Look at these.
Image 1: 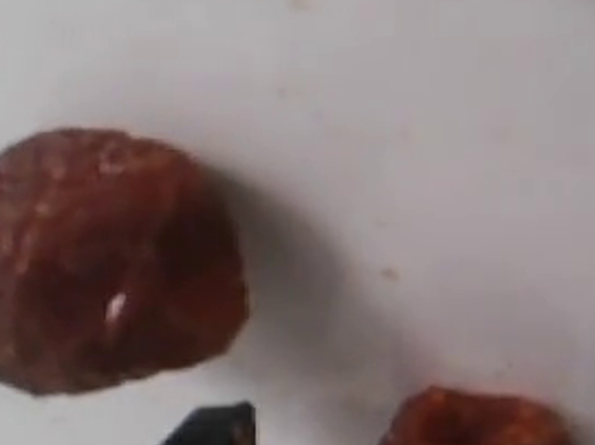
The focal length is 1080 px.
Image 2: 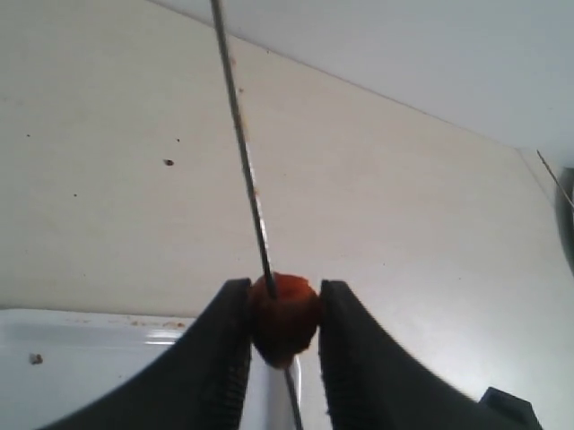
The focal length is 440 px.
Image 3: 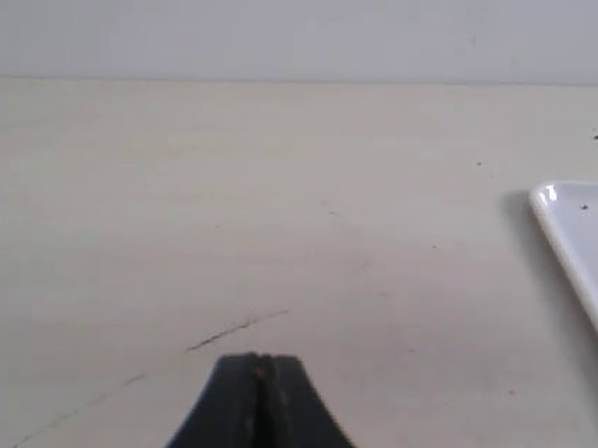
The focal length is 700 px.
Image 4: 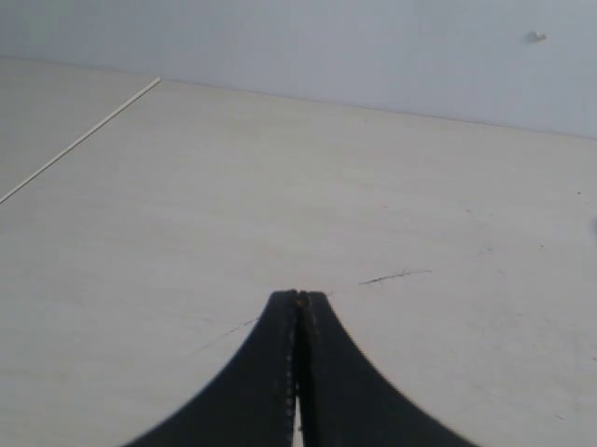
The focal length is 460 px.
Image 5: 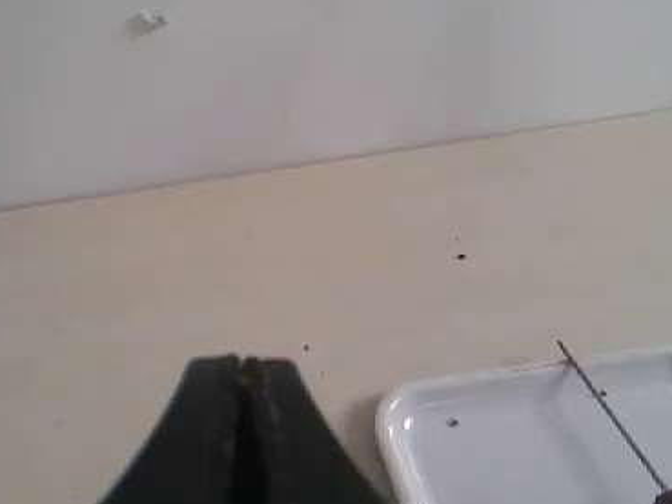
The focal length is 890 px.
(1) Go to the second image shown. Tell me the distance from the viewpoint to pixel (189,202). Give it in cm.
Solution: 28.0
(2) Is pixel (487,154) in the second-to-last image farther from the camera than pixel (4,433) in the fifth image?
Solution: yes
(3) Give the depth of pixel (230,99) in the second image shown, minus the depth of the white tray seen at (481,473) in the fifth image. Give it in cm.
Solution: -14.6
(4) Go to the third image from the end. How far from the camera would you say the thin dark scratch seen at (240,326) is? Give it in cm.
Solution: 40.1
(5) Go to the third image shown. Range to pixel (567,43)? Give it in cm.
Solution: 69.6
